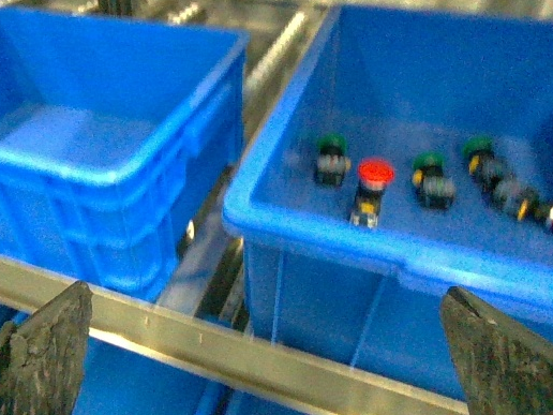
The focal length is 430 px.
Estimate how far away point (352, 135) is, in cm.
64.8
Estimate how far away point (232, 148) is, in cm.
53.5
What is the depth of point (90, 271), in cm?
40.7
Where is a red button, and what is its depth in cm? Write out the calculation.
Pixel: (375, 169)
Endpoints: (358, 171), (393, 171)
Size in pixels = 393 − 358 = 35 px
Real size ≈ 4.0 cm
Depth = focal length × real size ÷ size in pixels = 430 × 4.0 ÷ 35 = 49.1 cm
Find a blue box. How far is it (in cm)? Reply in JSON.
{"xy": [356, 302], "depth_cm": 29.8}
